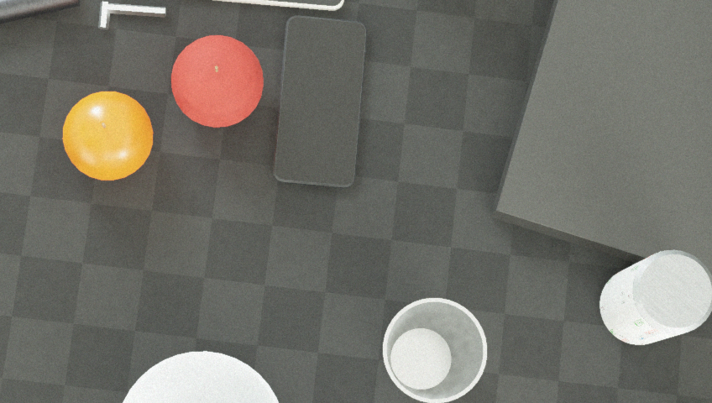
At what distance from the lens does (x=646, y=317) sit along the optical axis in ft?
3.883

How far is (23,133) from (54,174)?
0.145 feet

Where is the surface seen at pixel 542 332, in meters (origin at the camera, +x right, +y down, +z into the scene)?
(0.160, 0.112, 1.297)

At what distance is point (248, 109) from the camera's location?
1266 millimetres

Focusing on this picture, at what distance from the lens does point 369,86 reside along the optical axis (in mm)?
1323

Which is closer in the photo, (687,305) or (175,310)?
(687,305)

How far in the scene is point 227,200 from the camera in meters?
1.297

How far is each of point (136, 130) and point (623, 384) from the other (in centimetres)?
46.3

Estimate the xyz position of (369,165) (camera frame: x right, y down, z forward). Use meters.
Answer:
(0.011, -0.031, 1.311)

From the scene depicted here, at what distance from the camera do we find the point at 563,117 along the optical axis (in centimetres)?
129.4

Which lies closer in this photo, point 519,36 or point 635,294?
point 635,294

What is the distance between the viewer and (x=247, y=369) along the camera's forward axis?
1.224m

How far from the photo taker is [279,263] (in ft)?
4.235

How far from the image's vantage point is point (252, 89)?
1.256m

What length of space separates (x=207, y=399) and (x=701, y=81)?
50.1 cm

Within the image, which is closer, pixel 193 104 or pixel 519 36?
pixel 193 104

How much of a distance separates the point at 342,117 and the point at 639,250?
27.7 centimetres

